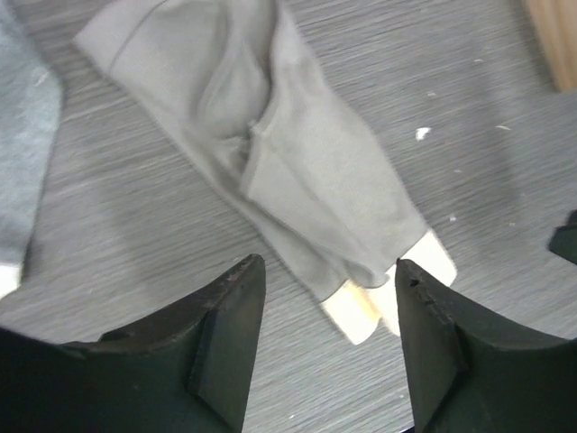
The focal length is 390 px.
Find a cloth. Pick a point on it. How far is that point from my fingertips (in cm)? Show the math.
Where the fingertips would meet: pixel (328, 265), depth: about 14.9 cm
Cloth: pixel (212, 59), depth: about 22.6 cm
Ahead = object depth - fingertip depth = 22.6 - 14.9 = 7.7 cm
Right of the fingertips: about -6.9 cm
Down from the fingertips: about -11.1 cm
Distance = sqrt(ahead^2 + right^2 + down^2) = sqrt(7.7^2 + (-6.9)^2 + (-11.1)^2) = 15.2 cm
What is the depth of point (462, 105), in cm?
26.9
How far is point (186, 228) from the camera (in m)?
0.227
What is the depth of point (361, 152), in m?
0.242
